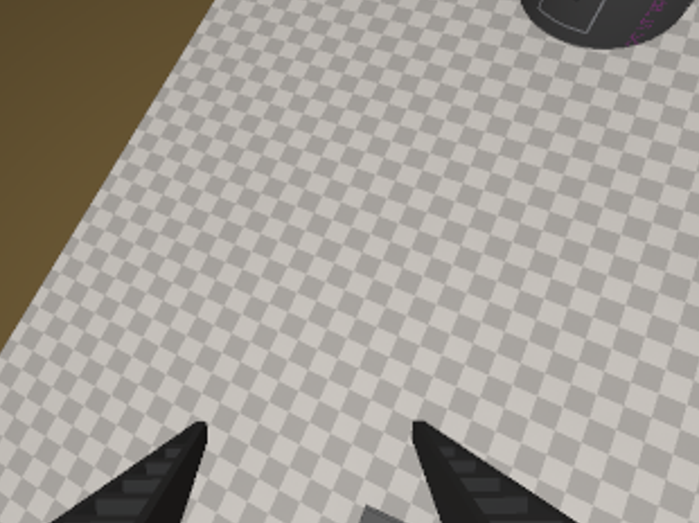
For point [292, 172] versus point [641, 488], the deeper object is point [292, 172].
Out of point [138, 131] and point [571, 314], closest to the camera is point [571, 314].
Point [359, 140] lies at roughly 0.22 meters from the camera.
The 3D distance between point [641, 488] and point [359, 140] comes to 0.18 meters.
